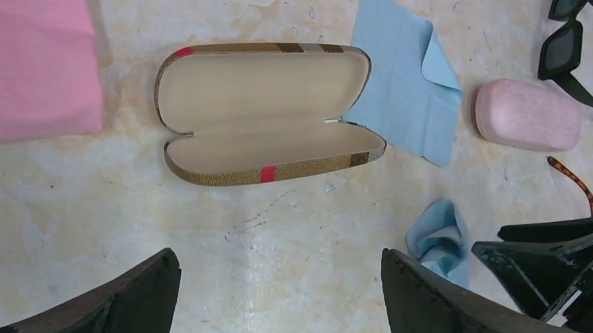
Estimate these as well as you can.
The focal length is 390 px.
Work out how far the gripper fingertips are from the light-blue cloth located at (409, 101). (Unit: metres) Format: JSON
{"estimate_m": 0.277}

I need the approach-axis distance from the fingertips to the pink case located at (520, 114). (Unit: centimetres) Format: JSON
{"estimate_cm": 24.2}

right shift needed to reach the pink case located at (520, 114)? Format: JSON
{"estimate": true}

